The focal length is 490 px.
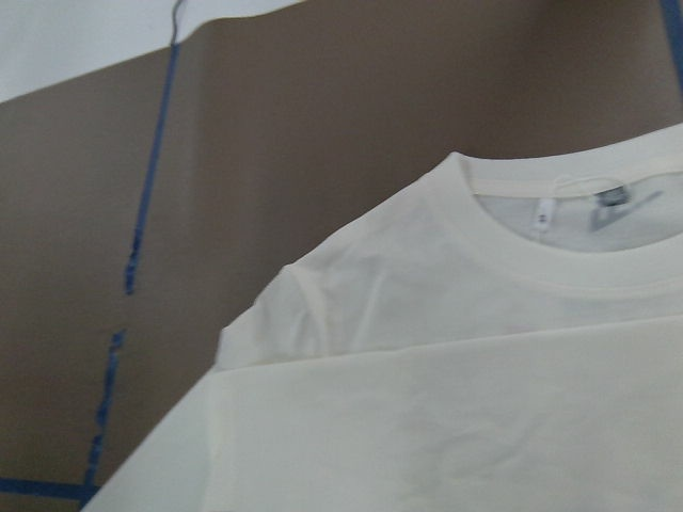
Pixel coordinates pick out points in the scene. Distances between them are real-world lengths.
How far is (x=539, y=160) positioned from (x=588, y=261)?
2.76 inches

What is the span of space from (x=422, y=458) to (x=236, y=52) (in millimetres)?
367

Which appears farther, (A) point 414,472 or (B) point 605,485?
(A) point 414,472

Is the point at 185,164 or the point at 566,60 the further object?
the point at 185,164

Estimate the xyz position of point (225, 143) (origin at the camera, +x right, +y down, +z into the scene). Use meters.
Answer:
(-0.097, -0.092, 0.408)

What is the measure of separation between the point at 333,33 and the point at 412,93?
101mm

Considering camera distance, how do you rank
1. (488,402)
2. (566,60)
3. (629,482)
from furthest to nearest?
(566,60) → (488,402) → (629,482)

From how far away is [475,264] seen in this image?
11.57 inches

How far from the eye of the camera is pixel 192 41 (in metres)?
0.471

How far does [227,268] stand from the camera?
1.191 feet

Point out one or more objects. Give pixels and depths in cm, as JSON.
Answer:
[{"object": "folded sleeve", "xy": [480, 428], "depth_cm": 26.2}, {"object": "collar", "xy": [555, 204], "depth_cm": 28.8}]

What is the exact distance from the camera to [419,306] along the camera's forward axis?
298 mm

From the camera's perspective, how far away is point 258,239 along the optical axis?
361 millimetres

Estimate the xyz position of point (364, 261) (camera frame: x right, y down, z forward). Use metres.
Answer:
(0.014, 0.005, 0.322)

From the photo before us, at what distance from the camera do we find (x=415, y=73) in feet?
1.179

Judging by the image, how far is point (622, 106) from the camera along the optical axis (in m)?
0.293

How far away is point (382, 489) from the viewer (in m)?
0.270

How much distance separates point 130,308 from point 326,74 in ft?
0.789
